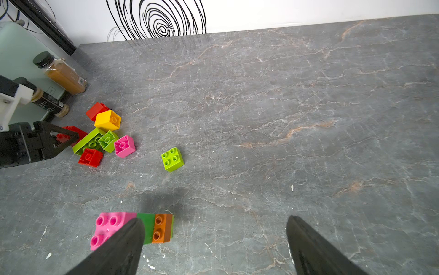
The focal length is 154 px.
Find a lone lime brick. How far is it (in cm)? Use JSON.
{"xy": [172, 159], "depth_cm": 27.9}
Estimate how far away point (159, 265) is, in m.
0.234
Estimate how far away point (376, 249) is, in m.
0.192
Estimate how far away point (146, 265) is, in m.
0.237
